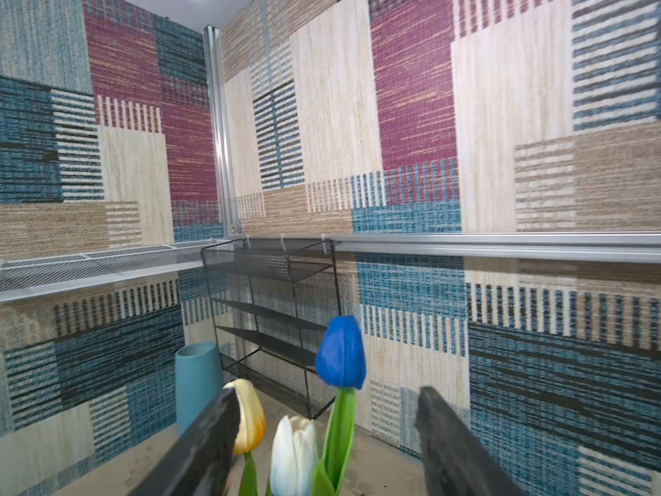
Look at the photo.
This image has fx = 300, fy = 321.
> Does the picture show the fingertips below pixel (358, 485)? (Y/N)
N.
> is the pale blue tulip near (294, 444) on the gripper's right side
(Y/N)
N.
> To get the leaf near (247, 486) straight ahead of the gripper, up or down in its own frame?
Down.
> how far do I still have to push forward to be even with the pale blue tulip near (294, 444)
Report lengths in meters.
0.046m.
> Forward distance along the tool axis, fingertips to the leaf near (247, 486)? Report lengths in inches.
1.8in.
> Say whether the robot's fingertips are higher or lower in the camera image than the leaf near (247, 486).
Higher.
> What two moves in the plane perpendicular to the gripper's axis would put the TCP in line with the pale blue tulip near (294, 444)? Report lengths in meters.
0.018m left / 0.096m down.
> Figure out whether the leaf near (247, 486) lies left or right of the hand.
Left.
